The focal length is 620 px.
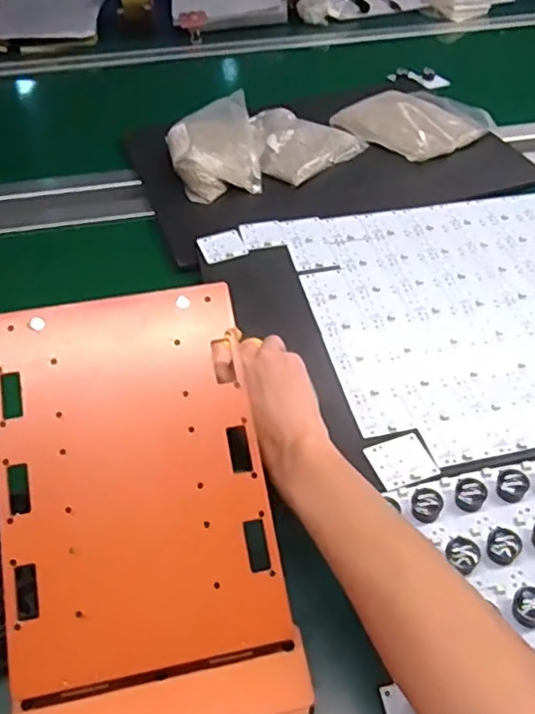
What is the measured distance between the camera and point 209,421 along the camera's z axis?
0.40 metres

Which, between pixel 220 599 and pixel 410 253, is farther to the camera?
pixel 410 253

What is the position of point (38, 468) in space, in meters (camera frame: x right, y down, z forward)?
(-0.141, 0.069, 0.383)

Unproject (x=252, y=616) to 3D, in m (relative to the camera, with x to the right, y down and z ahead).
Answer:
(-0.009, 0.153, 0.362)

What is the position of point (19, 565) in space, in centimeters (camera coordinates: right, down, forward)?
(-14.5, 12.2, 36.3)

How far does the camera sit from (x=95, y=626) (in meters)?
0.35

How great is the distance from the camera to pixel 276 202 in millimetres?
764

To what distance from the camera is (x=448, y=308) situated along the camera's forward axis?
2.051 ft

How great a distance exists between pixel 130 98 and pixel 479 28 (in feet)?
2.26

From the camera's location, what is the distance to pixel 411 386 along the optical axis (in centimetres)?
55.1

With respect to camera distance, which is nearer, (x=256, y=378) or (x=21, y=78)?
(x=256, y=378)

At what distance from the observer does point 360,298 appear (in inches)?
25.07

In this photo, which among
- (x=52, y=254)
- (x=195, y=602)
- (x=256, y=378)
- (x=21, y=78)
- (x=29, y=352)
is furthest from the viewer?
(x=21, y=78)

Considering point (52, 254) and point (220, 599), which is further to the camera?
point (52, 254)

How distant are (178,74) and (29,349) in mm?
977

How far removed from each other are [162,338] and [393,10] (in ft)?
3.85

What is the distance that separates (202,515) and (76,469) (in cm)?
8.3

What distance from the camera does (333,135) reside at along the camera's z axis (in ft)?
2.79

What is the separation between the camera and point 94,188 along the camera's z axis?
32.49 inches

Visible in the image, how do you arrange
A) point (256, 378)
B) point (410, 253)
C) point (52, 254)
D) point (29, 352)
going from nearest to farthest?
point (29, 352) < point (256, 378) < point (410, 253) < point (52, 254)

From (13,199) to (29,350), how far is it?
19.19 inches

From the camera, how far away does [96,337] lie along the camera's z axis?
0.42 meters

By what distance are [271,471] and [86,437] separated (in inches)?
5.08
